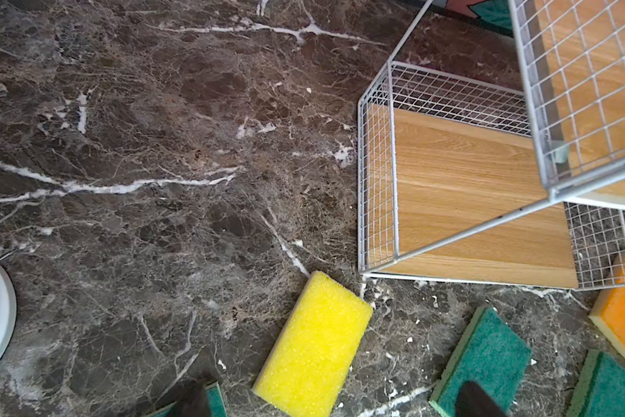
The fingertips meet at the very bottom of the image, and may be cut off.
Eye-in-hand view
Q1. Tool tip moves 98 mm along its heading. Still short of the yellow sponge at column 312, row 349 afterwards? (Y/N)
A1. Y

Q2. Lateral shift needed to align the end effector with the yellow sponge at column 312, row 349?
A2. 12 mm to the left, more or less.

